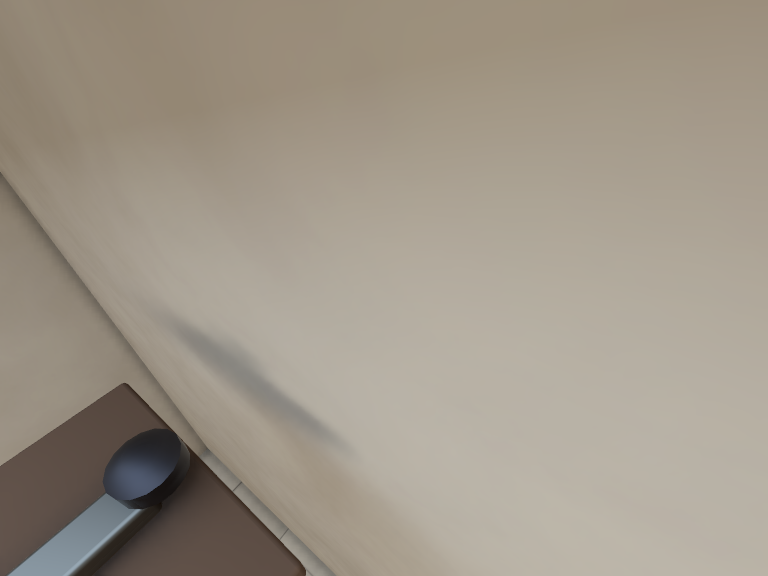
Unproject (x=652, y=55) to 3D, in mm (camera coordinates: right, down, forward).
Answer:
(61, -53, 81)

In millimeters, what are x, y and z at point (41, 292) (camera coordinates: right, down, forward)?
(-889, 12, 922)

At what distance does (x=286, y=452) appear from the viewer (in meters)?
0.591

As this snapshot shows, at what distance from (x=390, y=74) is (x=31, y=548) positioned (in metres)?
0.419

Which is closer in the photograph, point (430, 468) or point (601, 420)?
point (601, 420)

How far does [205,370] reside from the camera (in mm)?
621

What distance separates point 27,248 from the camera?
2.841 feet

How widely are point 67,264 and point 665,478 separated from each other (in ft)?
4.116

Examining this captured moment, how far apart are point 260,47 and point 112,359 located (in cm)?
132.6

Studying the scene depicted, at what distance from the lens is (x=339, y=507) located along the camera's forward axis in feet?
1.898

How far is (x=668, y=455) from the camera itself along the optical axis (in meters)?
0.138

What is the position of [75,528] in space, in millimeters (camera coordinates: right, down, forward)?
(-231, 180, 266)

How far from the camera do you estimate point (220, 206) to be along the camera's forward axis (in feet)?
0.814

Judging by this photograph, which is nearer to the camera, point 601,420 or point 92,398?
point 601,420

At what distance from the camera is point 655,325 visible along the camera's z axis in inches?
4.48

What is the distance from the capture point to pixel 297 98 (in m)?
0.151

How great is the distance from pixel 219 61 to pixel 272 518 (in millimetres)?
1686

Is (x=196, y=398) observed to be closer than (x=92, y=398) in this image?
Yes

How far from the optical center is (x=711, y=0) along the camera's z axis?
72 millimetres

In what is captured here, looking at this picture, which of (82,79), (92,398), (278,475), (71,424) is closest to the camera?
(82,79)

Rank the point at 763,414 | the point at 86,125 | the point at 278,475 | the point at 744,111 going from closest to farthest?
the point at 744,111
the point at 763,414
the point at 86,125
the point at 278,475

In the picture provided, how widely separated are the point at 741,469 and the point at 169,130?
331 millimetres
